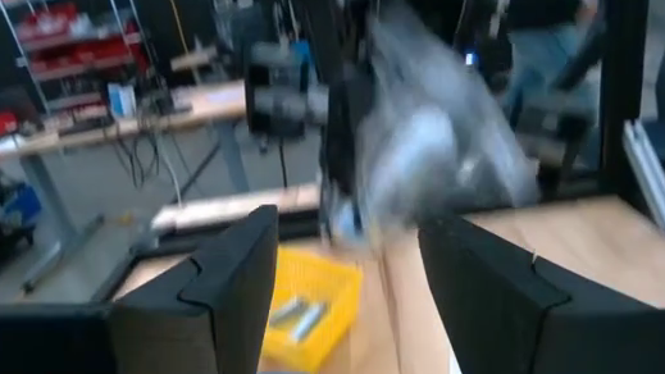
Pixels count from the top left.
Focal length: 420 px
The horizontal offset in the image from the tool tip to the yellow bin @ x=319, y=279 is 4 mm left.
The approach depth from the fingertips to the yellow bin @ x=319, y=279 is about 313 mm.
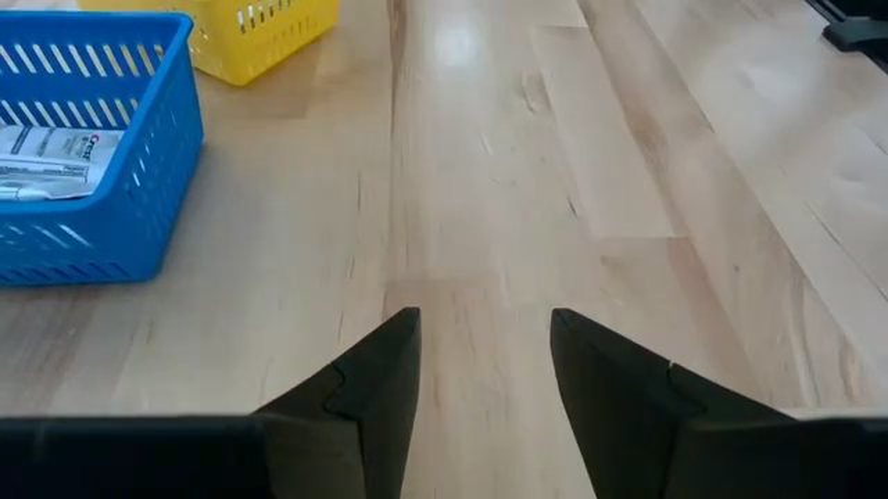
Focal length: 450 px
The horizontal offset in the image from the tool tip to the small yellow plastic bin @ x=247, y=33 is 116 mm left.
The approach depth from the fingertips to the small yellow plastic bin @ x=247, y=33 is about 164 mm.
